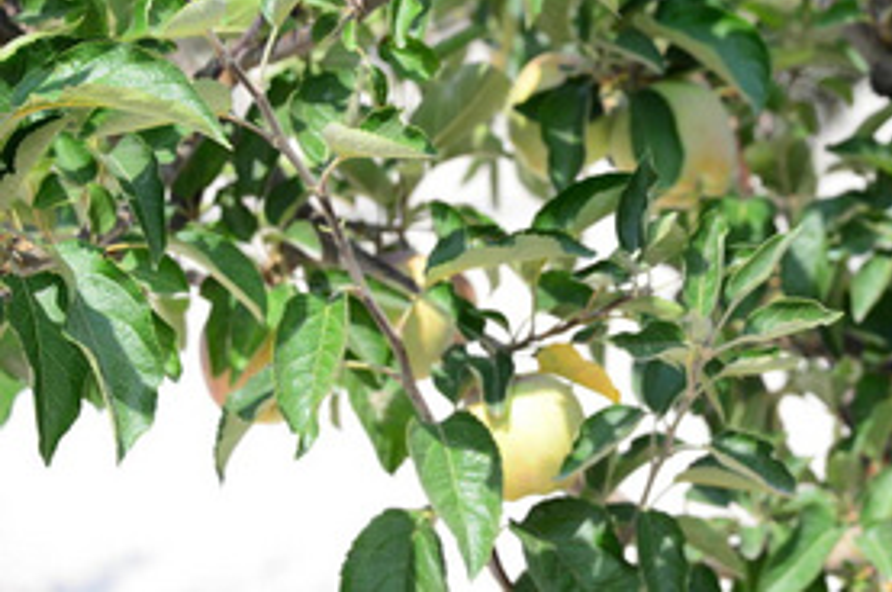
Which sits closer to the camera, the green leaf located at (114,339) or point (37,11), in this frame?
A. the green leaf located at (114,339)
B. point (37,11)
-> A
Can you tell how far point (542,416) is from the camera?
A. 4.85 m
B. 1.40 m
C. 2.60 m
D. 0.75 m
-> B
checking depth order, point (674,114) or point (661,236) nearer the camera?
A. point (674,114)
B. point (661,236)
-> B
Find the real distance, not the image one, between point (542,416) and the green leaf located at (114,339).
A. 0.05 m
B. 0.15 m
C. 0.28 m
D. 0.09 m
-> C
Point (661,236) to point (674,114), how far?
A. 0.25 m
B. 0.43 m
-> A
